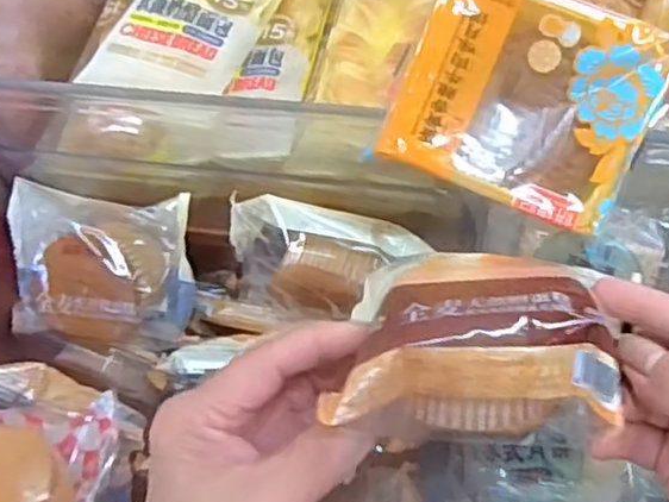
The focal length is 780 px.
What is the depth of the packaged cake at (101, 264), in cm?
48.5
